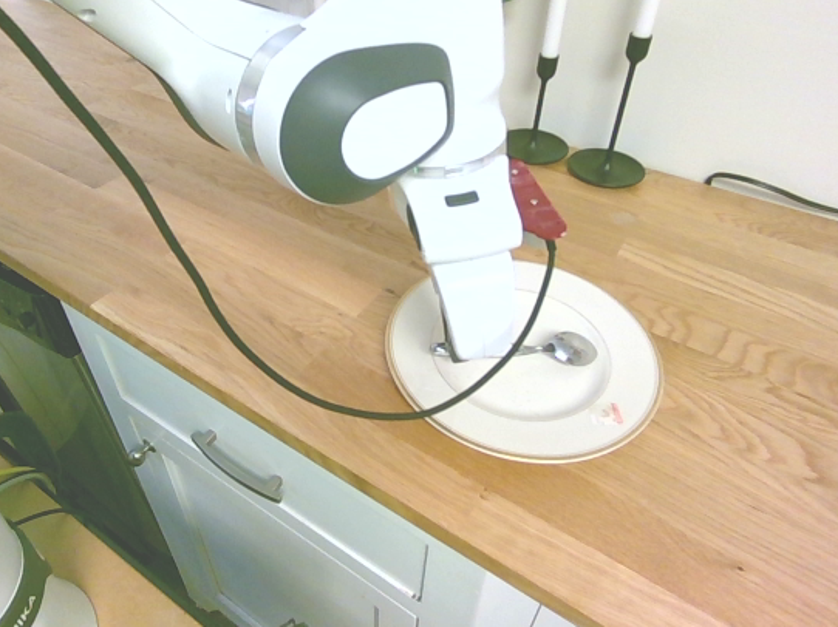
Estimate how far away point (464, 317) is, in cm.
39.3
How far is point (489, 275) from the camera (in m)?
0.384
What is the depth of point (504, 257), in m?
0.387
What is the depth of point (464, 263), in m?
0.387
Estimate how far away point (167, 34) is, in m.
0.349
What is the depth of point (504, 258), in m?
0.386
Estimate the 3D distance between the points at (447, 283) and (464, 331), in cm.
3.7
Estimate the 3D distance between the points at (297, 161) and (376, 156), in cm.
4.1
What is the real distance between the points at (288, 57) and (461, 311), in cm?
18.7
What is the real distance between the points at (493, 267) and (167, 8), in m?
0.246
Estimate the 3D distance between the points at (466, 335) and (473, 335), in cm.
0.5
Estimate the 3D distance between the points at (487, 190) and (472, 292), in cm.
6.7
